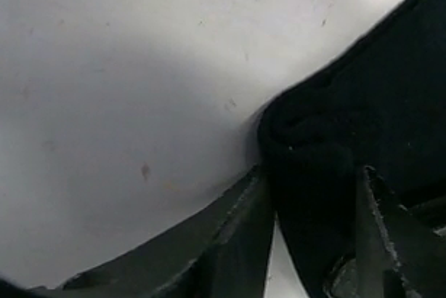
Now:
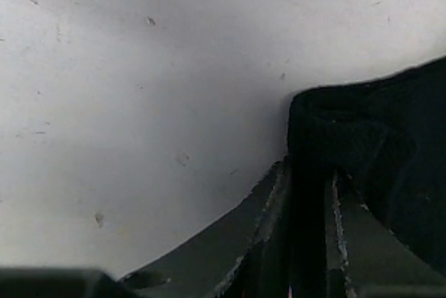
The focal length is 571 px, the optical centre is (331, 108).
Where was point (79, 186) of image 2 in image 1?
[131, 134]
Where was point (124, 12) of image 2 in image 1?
out of view
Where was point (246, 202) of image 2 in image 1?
on the gripper
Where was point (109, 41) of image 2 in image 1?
out of view
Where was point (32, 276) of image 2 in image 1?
on the gripper
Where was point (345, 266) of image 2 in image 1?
on the gripper
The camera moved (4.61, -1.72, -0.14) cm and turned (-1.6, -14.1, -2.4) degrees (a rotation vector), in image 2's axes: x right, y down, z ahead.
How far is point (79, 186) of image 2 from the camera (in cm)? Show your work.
Same point in image 1: (131, 134)
Lens distortion: small
With the camera's turn undone = (131, 134) rotated by (1.6, 14.1, 2.4) degrees = (279, 112)
Parallax in x = 279 - 79 = 200 px
Pixels from centre = 279 - 331 = -52 px
Depth = (focal length * move right - pixels from centre * move ahead) / parallax = (571 * 4.61 - (-52) * (-0.14)) / 200 = (2632.31 - 7.28) / 200 = 2625.03 / 200 = 13.1 cm
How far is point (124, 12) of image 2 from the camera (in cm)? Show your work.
Same point in image 1: out of view, so can't triangulate
Estimated depth ~ 11.7 cm
